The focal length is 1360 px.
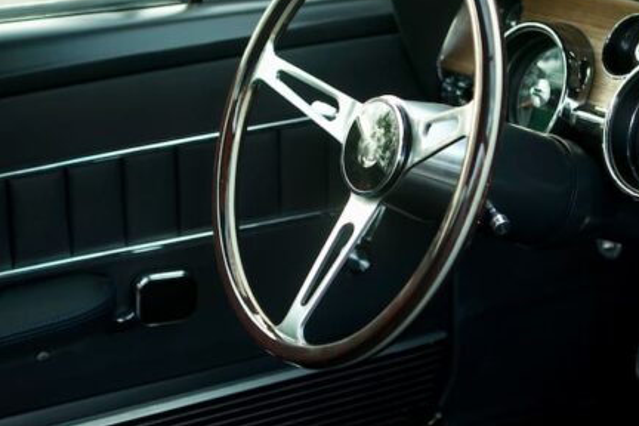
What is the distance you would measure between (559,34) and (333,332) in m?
0.68

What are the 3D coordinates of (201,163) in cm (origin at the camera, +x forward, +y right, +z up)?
(223, -19, 8)

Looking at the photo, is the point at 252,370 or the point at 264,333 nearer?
the point at 264,333

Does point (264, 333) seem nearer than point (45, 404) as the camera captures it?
Yes

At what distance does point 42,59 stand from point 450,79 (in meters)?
0.68

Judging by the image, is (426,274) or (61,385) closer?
(426,274)

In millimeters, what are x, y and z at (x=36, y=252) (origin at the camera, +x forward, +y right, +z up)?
(2124, -434, -60)

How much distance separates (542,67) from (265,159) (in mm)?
481

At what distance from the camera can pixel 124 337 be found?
2207 millimetres

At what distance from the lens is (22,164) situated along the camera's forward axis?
2093mm

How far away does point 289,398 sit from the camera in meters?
2.31

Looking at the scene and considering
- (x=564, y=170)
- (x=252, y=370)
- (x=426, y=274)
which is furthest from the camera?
(x=252, y=370)

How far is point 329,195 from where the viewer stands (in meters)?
2.35

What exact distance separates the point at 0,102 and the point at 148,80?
0.24 m

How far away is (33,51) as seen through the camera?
6.92ft

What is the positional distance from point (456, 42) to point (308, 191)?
0.36m

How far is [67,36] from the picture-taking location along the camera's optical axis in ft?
7.05

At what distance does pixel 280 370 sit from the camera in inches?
90.6

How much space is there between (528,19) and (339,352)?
83 cm

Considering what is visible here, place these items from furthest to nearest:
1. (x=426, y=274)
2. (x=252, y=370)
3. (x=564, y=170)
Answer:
(x=252, y=370)
(x=564, y=170)
(x=426, y=274)

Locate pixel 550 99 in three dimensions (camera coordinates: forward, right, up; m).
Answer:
(2.12, 0.36, 0.18)

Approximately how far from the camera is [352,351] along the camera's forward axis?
5.11ft

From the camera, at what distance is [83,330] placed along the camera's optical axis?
2.15 meters
